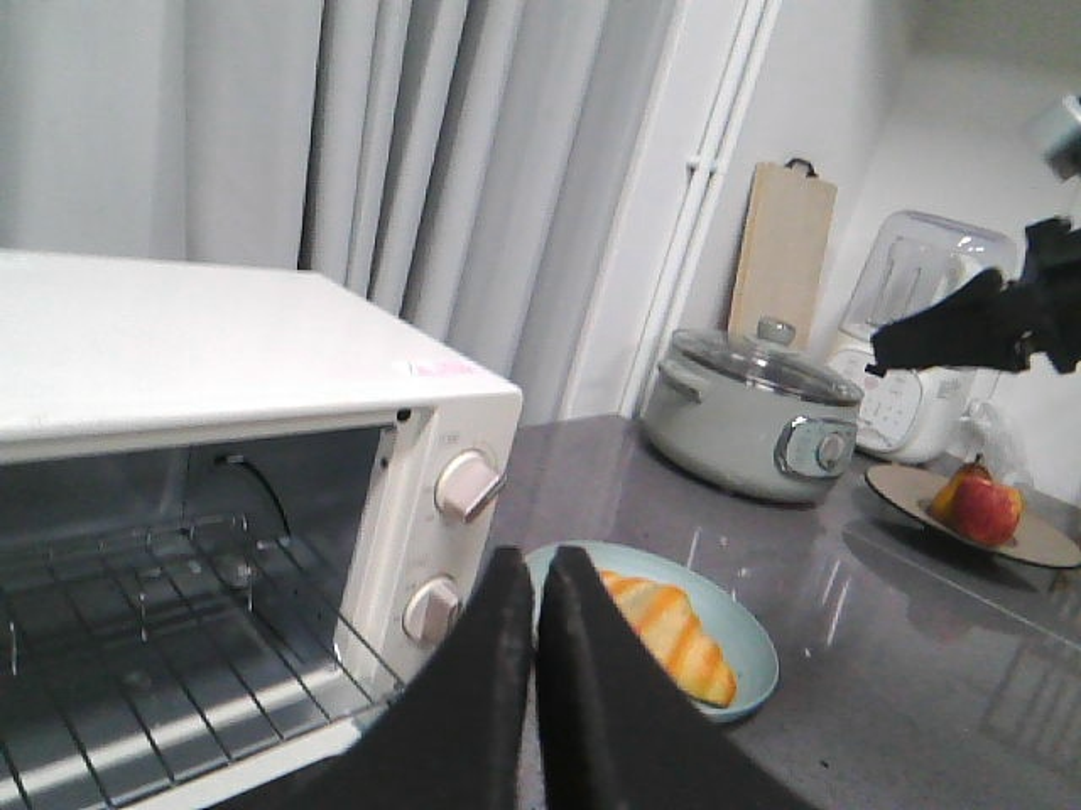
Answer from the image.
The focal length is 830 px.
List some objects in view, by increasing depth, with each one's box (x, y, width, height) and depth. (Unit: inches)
- white toaster oven: [0, 251, 520, 559]; 20.8 in
- orange bread: [600, 570, 136, 137]; 22.8 in
- light blue plate: [525, 542, 254, 180]; 24.8 in
- white curtain: [0, 0, 677, 422]; 31.5 in
- silver rice cooker: [642, 329, 219, 174]; 35.5 in
- red apple: [948, 476, 76, 71]; 36.2 in
- brown plate: [865, 464, 216, 105]; 41.7 in
- wooden cutting board: [728, 160, 108, 188]; 48.3 in

